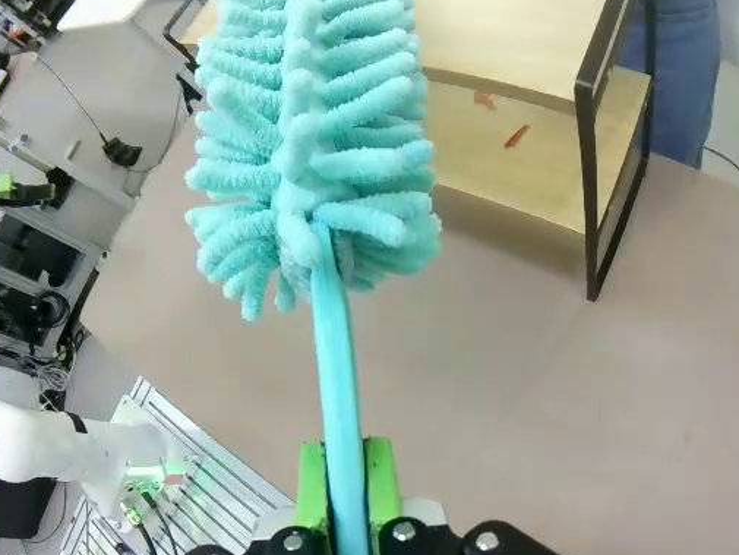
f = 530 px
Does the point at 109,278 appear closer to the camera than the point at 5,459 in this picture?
No
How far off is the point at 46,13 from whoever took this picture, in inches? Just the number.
150.1
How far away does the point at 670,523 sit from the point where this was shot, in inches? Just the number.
17.7
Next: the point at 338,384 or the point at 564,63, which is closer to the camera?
point at 338,384
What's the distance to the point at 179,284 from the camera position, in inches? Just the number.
32.6
